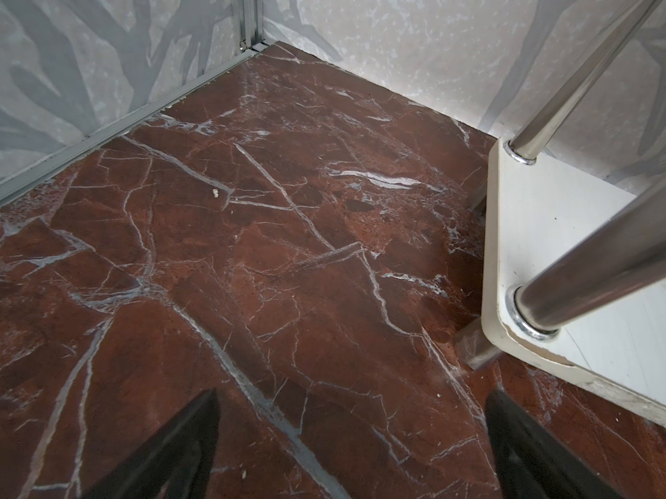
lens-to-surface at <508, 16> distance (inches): 13.0
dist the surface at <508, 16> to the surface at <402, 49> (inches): 5.3
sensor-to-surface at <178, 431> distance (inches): 3.1
